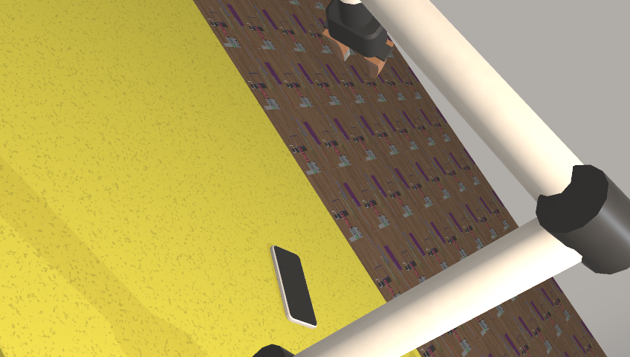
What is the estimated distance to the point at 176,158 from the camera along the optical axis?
128.5cm

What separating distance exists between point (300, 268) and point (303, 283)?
1.19 inches

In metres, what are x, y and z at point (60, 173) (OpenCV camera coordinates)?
(-0.326, -0.006, 1.059)

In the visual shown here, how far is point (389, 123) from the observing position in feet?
15.600

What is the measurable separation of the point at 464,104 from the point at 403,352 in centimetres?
27.8

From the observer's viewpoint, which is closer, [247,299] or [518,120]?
[518,120]

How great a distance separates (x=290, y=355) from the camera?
3.206ft

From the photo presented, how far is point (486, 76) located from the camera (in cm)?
86.6

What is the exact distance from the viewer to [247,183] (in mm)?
1409

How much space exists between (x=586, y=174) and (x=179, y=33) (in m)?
0.944

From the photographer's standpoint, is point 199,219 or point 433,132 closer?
point 199,219

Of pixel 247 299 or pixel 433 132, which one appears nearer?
pixel 247 299

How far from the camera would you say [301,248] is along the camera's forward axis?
4.668 feet

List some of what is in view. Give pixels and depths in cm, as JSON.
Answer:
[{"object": "phone", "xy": [293, 287], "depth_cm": 131.5}]

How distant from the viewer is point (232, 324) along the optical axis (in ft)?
3.786

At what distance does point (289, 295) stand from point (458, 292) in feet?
1.597

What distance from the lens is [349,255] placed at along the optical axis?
60.94 inches

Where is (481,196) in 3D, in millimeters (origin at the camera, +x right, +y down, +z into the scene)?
(1066, 117, 5297)
